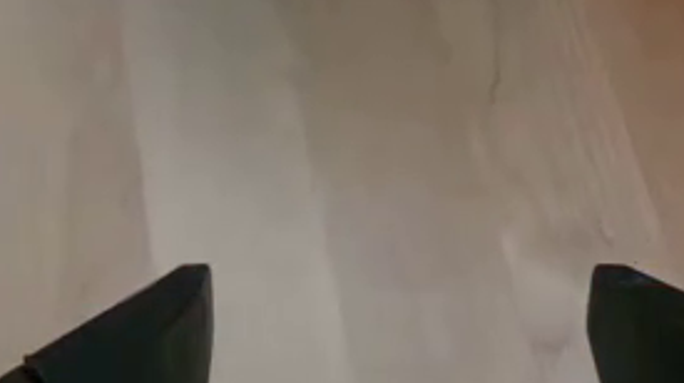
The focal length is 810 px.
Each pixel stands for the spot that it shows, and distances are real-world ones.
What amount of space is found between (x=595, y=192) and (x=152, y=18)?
0.456ft

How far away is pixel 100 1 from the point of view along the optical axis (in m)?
0.238

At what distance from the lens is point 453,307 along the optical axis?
8.72 inches

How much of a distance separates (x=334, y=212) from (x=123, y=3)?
0.089m

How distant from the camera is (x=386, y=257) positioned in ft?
0.734

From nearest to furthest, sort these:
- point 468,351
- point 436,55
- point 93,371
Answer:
point 93,371 → point 468,351 → point 436,55

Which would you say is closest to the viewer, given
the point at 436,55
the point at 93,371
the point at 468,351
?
the point at 93,371

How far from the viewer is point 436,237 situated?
227mm

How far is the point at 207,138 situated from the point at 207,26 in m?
0.036

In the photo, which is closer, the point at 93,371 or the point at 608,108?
the point at 93,371

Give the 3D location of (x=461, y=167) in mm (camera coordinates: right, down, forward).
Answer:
(34, -7, 234)

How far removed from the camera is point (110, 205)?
8.67 inches

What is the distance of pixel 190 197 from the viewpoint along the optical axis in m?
0.223

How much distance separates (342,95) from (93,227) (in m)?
0.079

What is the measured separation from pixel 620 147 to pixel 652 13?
0.159ft

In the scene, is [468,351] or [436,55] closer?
[468,351]

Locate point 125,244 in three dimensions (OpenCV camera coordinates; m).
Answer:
(-0.058, 0.014, 0.217)

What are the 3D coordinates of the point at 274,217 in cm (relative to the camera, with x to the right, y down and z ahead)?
(-1.9, 0.7, 22.4)

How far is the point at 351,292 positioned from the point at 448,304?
2.6cm

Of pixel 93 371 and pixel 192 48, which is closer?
pixel 93 371

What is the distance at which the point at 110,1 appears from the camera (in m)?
0.238

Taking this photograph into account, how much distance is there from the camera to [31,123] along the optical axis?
8.85 inches

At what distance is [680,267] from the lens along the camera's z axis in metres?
0.231
